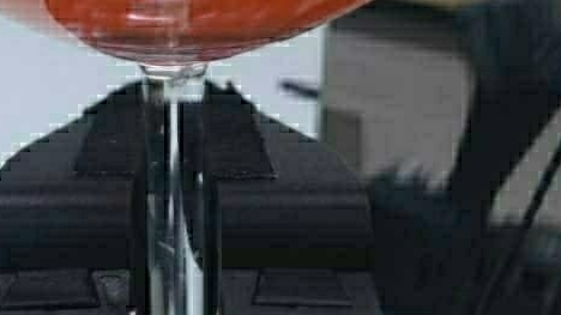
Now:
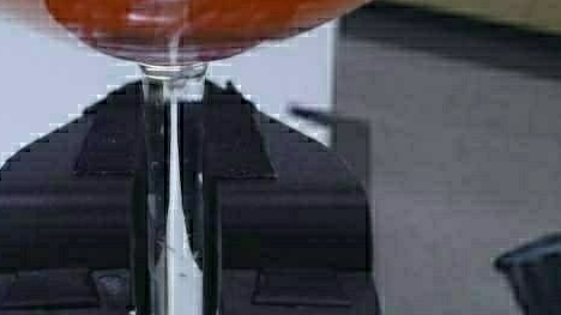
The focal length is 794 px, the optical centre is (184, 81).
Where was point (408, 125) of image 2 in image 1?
[398, 115]
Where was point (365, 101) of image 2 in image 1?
[355, 91]
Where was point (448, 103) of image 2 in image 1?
[438, 94]
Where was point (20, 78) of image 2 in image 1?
[17, 50]
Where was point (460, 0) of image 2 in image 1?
out of view
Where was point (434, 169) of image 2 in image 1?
[423, 158]
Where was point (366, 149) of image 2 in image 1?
[356, 137]
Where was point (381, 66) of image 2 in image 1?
[372, 57]
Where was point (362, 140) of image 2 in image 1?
[352, 129]
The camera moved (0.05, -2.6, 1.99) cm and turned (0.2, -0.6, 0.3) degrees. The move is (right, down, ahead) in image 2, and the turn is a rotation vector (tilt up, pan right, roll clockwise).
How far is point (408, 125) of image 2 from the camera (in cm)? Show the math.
Same point in image 1: (398, 115)
Lens distortion: small
With the camera's turn undone = (398, 115) rotated by (-0.2, 0.6, -0.3) degrees = (407, 117)
Parallax in y = 117 − 125 = -8 px, too small to triangulate
Depth ≈ 260.0 cm
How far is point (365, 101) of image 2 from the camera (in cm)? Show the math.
Same point in image 1: (355, 91)
Lens distortion: small
With the camera's turn undone = (355, 91) rotated by (-0.2, 0.6, -0.3) degrees = (364, 93)
Parallax in y = 93 − 101 = -8 px, too small to triangulate
Depth ≈ 271.8 cm
